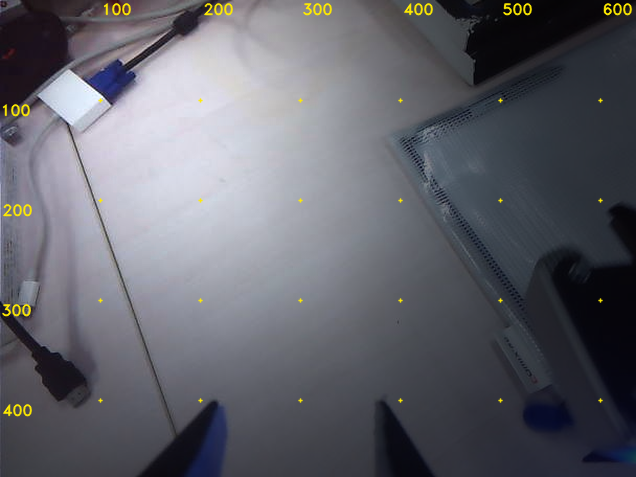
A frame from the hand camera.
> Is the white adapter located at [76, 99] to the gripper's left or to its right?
Left
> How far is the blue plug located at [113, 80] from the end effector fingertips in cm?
44 centimeters
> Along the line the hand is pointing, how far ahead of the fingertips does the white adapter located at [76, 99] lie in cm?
37 centimeters
